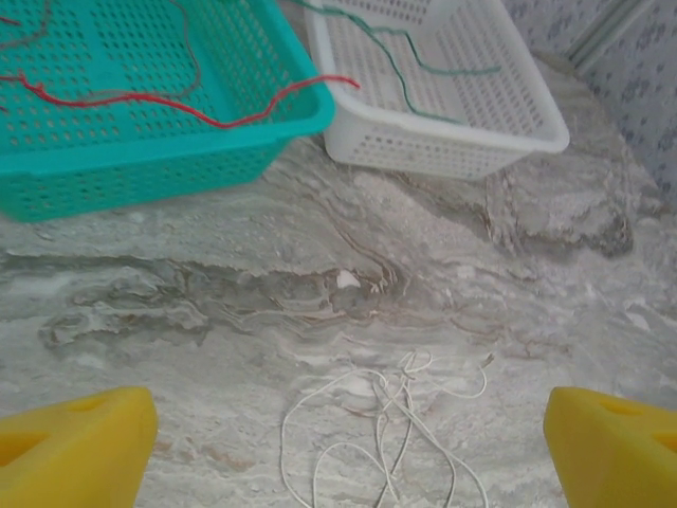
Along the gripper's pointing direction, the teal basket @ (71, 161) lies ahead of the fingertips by 15 centimeters.
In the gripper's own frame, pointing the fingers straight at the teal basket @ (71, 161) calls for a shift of 15 centimeters to the left and 2 centimeters up.
